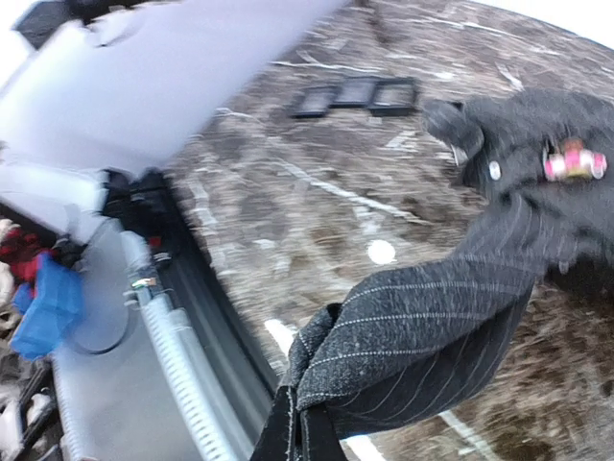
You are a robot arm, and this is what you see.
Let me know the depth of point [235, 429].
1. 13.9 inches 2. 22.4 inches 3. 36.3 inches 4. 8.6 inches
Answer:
1
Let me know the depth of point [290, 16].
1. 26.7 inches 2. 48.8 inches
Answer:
1
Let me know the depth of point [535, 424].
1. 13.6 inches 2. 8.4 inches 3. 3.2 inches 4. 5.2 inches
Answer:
2
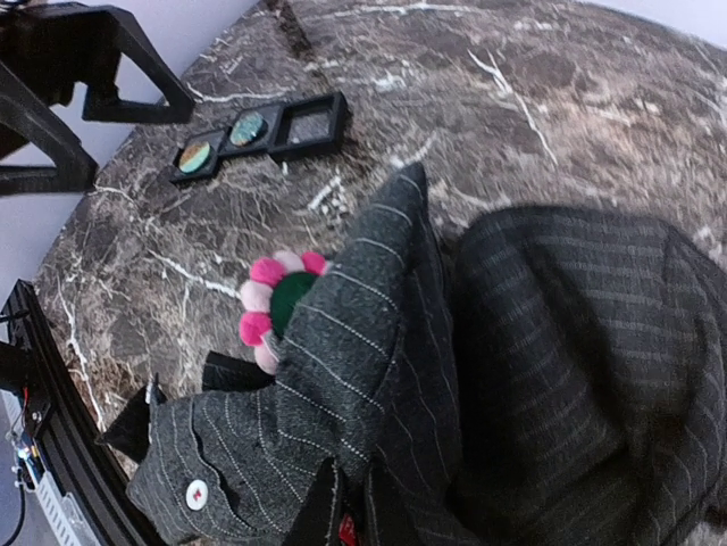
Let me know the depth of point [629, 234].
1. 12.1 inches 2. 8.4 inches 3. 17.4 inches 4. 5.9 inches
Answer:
4
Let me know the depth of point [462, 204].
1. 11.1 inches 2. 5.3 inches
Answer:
1
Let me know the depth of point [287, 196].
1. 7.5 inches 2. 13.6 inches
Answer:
2
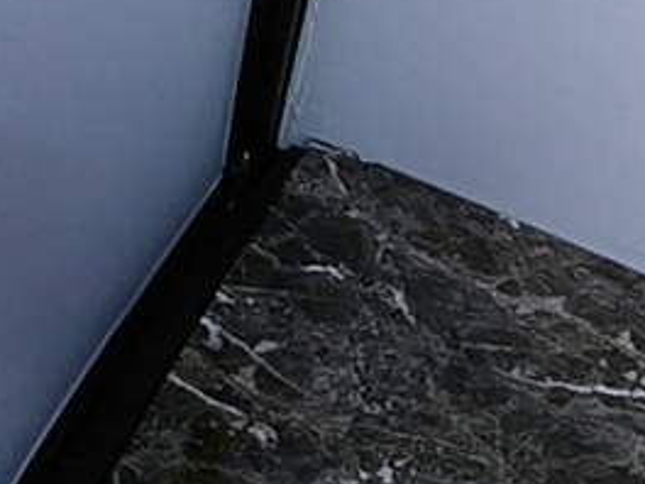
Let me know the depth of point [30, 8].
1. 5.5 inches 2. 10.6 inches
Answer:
2
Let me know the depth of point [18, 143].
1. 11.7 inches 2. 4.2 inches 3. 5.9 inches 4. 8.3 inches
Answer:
1
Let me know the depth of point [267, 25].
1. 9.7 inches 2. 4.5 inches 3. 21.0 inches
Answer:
3
